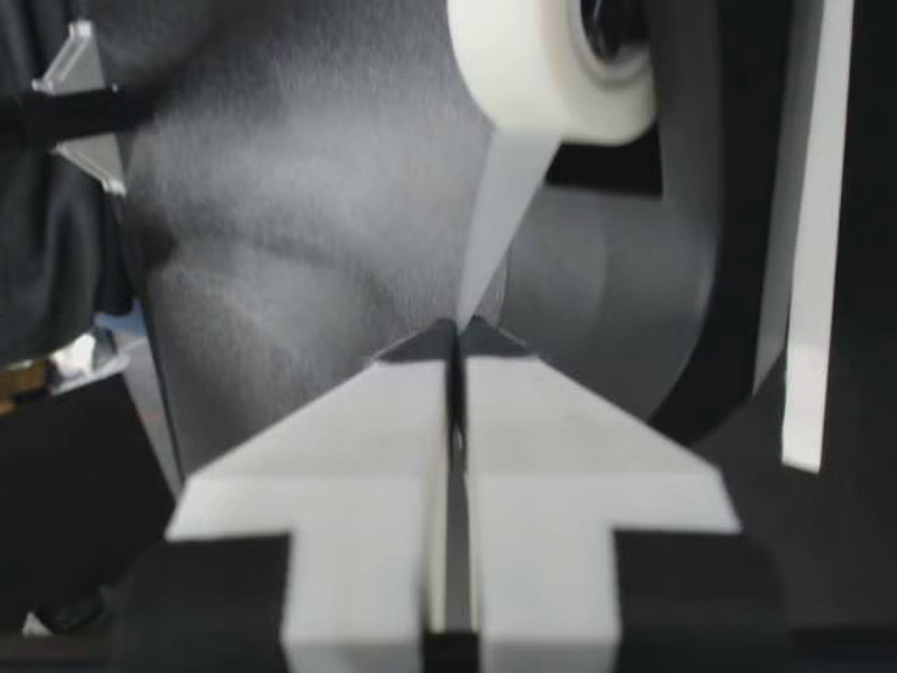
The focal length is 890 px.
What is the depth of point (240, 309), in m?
0.359
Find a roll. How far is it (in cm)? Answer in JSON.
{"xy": [530, 69], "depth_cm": 14.8}
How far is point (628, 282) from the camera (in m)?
0.174
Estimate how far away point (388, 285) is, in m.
0.289
